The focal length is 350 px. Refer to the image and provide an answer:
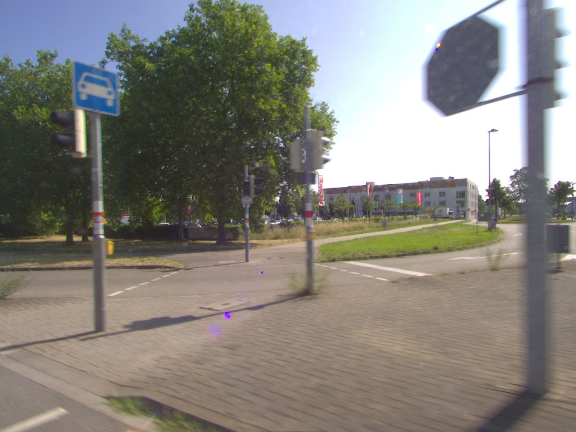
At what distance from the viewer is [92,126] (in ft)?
16.4

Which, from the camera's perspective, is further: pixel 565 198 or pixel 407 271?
pixel 565 198

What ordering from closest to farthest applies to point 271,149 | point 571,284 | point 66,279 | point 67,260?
1. point 571,284
2. point 66,279
3. point 67,260
4. point 271,149

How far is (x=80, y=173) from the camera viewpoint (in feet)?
98.1

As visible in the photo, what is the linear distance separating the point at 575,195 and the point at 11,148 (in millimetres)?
79268

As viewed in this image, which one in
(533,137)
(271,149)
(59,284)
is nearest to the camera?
(533,137)

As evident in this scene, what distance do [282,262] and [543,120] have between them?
37.2ft

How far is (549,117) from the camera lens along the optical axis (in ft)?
9.08

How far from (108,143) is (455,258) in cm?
2810

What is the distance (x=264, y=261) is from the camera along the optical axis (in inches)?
559

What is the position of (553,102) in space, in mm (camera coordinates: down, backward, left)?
(-862, -2777, -2103)

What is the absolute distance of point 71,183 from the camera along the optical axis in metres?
27.0

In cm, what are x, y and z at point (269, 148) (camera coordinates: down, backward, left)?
(-420, -2315, 122)

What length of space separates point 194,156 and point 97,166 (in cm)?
1419

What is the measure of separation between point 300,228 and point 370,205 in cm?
2265

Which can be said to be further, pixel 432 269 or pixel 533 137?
pixel 432 269

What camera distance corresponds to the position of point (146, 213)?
1578 inches

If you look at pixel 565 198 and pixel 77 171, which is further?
pixel 565 198

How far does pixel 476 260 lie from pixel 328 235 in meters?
18.7

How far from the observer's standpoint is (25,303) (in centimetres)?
662

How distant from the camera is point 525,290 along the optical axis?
689cm

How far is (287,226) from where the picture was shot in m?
39.7

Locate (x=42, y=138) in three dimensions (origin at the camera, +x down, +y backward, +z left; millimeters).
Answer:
(-5441, -26421, 18054)
